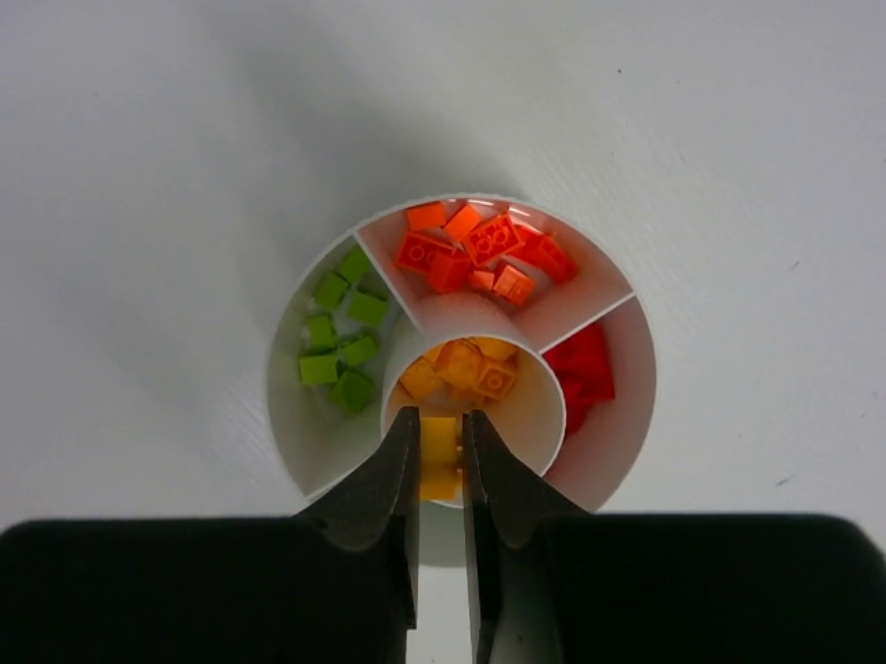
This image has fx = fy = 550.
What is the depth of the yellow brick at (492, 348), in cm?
23.4
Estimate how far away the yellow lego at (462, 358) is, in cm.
24.3
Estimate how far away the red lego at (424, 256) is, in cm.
23.8
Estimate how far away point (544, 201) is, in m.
0.279
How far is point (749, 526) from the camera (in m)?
0.034
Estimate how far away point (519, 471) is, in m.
0.097
